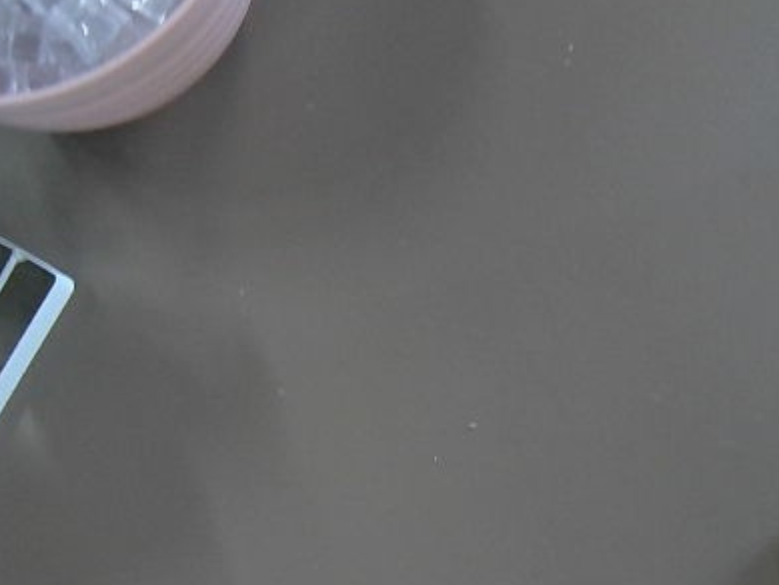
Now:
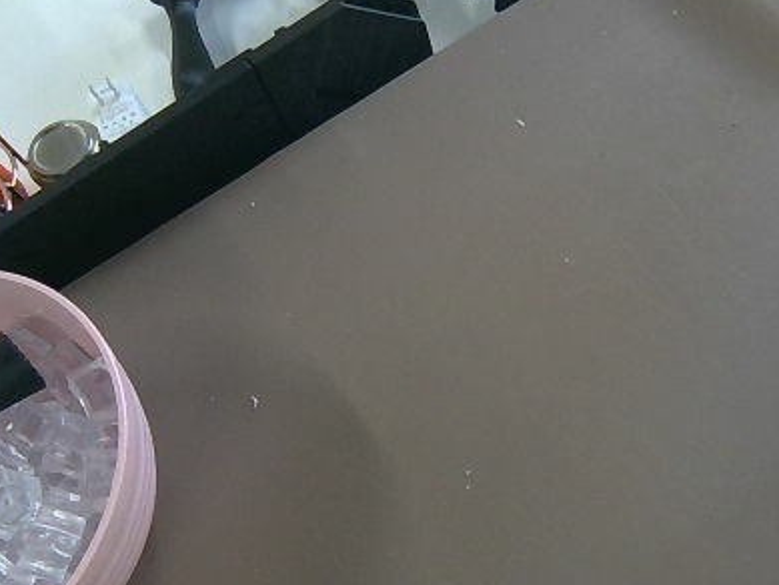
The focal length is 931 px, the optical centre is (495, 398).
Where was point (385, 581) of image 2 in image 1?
[464, 135]
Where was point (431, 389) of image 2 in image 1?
out of view
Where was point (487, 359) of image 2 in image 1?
out of view
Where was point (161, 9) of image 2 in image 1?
out of view
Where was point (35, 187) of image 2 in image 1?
out of view
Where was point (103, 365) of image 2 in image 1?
out of view
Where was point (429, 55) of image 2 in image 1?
out of view
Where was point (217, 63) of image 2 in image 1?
out of view
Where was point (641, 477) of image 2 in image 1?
[744, 95]
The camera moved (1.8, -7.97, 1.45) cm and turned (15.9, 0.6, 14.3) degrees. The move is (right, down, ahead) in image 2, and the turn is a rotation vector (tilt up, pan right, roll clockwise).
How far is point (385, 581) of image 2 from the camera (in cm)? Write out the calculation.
Same point in image 1: (464, 135)
Lens distortion: small
Without the rotation = (464, 135) rotated by (-15.9, -0.6, -14.3) degrees = (425, 414)
Shift in y = 414 - 581 = -167 px
Pixels from centre = 414 - 398 = 16 px
Depth = (focal length * move down - pixels from centre * move ahead) / shift = (931 * (-7.97) - 16 * 1.45) / (-167) = (-7420.07 - 23.2) / (-167) = -7443.27 / (-167) = 44.6 cm
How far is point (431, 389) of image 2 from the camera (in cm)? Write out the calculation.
Same point in image 1: out of view, so can't triangulate
Depth by eye ~ 48.1 cm
